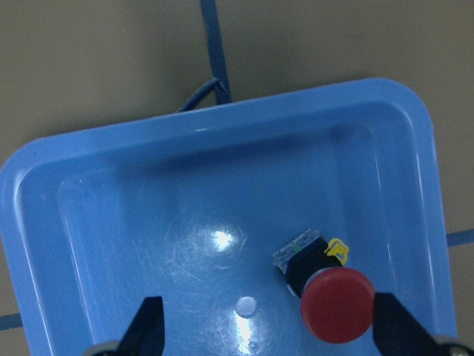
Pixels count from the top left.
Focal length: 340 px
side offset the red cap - 3.1 cm to the right
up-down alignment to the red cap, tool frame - 0.7 cm up
